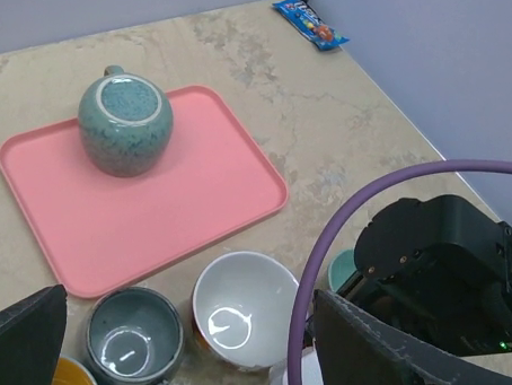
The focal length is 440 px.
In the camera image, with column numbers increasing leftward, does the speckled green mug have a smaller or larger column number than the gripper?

Larger

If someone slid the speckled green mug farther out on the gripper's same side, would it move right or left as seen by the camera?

Left

